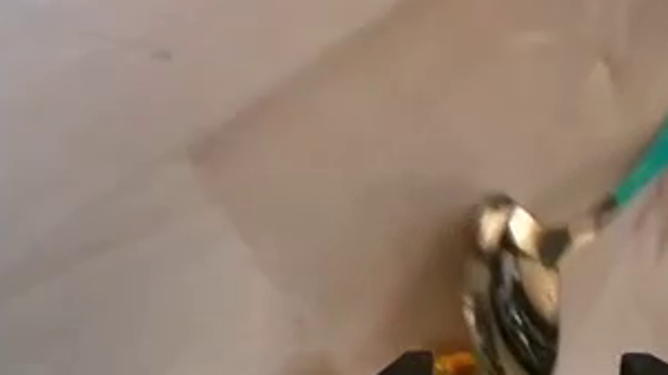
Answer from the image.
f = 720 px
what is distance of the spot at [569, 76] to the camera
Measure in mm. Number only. 197
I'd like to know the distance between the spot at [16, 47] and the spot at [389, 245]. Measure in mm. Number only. 71
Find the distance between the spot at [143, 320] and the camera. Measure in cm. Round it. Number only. 11
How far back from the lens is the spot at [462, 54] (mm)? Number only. 168
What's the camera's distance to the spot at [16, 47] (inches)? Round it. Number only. 4
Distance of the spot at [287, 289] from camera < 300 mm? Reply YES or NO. YES
